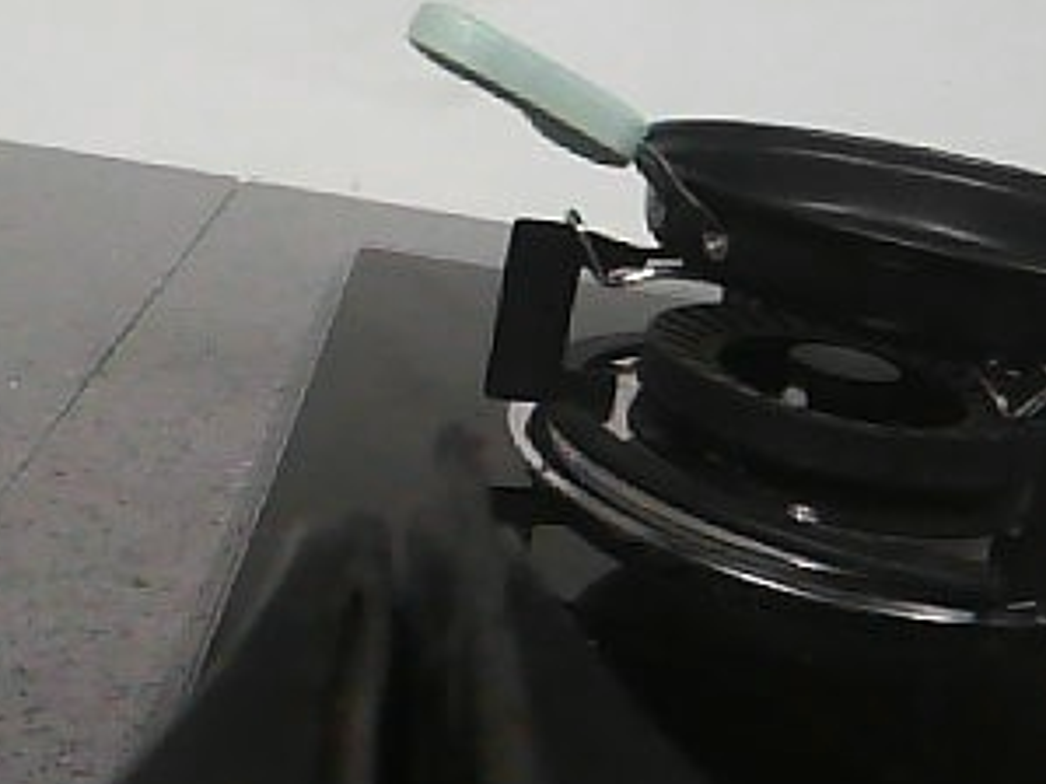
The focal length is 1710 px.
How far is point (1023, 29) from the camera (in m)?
0.715
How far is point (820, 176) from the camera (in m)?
0.533
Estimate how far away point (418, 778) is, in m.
0.106
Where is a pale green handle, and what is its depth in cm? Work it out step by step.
Location: (523, 82)
Endpoints: (412, 16), (637, 151)
Span in the image = √((637 - 412)² + (151 - 16)²) = 262 px
True span ≈ 6.3 cm
Distance = focal length · true span / span in the image = 1710 · 6.3 / 262 = 41.1 cm
